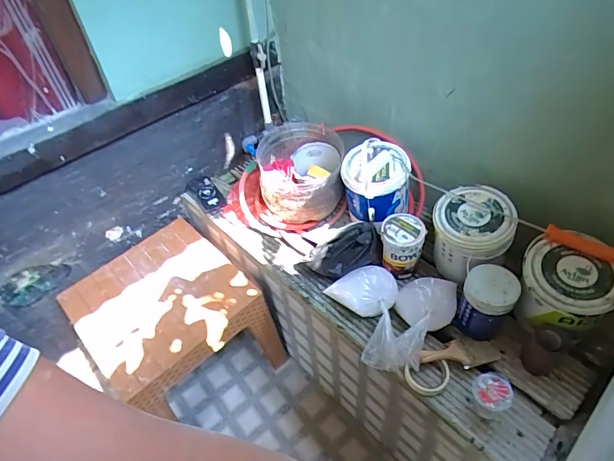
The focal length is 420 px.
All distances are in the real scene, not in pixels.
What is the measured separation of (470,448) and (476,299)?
1.032 ft

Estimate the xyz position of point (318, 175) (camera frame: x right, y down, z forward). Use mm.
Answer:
(32, -151, 1139)

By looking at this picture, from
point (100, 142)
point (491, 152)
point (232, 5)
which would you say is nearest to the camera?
point (100, 142)

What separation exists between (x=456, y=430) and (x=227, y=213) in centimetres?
84.1

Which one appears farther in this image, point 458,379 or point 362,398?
point 362,398

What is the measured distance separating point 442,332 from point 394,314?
121 millimetres

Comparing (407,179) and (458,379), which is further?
(407,179)

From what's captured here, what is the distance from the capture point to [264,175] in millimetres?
1175

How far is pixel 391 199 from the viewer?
1.105m

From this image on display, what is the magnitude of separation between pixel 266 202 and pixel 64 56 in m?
0.602

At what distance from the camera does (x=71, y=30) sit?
0.928 m

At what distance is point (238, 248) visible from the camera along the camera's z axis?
4.169 ft

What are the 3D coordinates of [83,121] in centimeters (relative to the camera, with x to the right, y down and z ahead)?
(-54.7, -26.7, 101.7)

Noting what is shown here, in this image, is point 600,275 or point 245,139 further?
point 245,139

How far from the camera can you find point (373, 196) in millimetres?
1104

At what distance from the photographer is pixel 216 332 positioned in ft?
3.809

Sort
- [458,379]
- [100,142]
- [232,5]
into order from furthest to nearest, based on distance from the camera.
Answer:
[232,5] → [100,142] → [458,379]

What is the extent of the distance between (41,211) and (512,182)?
4.406 feet

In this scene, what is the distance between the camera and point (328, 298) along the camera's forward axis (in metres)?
1.093

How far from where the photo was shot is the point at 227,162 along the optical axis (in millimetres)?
1423

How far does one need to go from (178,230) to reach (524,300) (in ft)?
3.401

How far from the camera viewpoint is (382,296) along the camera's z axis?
1005 millimetres

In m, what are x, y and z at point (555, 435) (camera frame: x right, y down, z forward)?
(0.508, 0.418, 0.850)
